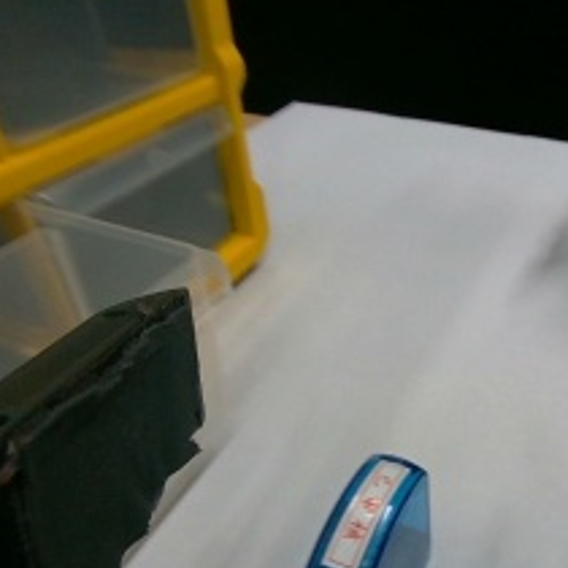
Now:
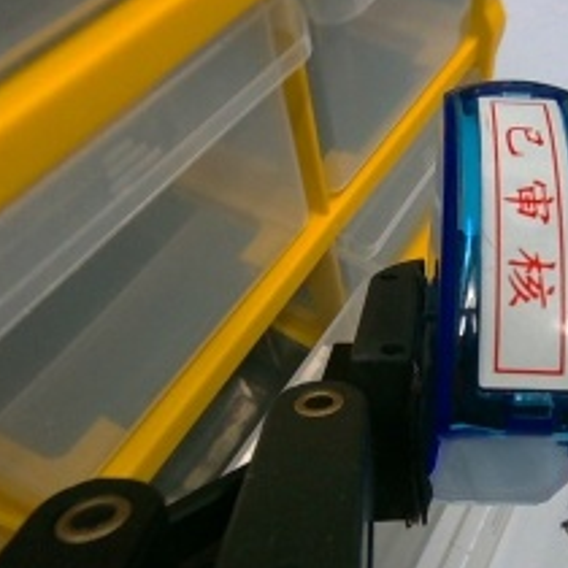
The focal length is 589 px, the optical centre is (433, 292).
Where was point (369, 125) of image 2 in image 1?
[62, 97]
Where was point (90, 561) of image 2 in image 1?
on the gripper
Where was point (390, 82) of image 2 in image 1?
[90, 69]
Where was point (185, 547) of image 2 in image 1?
on the gripper
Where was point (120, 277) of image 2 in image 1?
out of view
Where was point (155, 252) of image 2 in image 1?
out of view
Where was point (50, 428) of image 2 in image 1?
out of view
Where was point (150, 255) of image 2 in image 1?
out of view
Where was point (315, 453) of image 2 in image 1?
on the gripper
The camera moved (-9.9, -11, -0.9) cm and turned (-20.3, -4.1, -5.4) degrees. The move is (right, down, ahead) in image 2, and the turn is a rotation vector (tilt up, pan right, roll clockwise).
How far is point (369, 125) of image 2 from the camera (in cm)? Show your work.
Match in image 1: (62, 97)
Lens distortion: small
Corrected for the turn = (62, 97) rotated by (20.3, 4.1, 5.4) degrees = (79, -203)
Parallax in y = -203 - 125 = -328 px
Pixels from centre = -203 - 292 = -495 px
Depth = (focal length * move down - pixels from centre * move ahead) / parallax = (589 * (-11) - (-495) * (-0.9)) / (-328) = (-6479 - 445.5) / (-328) = -6924.5 / (-328) = 21.1 cm
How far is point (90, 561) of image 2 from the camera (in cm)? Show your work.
Match in image 1: it moves with the camera, so can't triangulate
Depth by eye: about 5.3 cm
